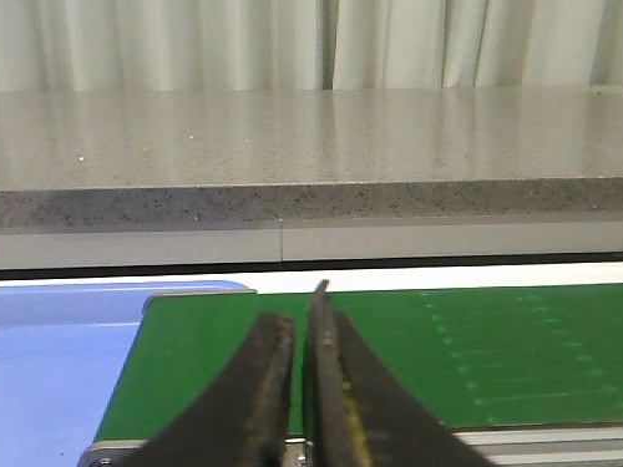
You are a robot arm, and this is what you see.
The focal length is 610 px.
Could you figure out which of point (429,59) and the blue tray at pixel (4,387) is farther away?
point (429,59)

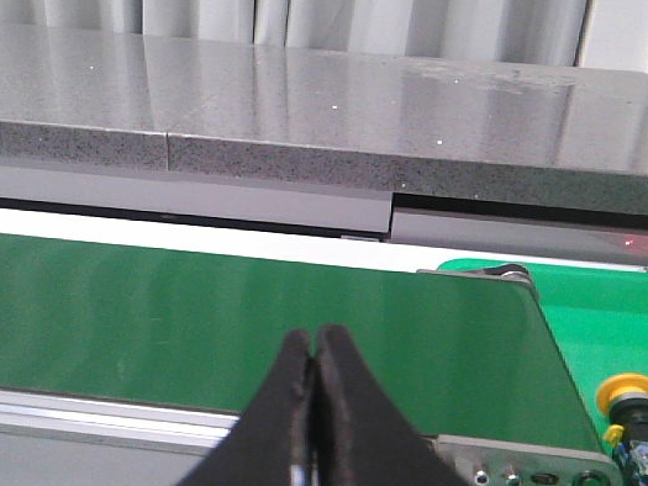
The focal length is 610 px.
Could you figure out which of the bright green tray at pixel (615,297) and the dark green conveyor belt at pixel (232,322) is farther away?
bright green tray

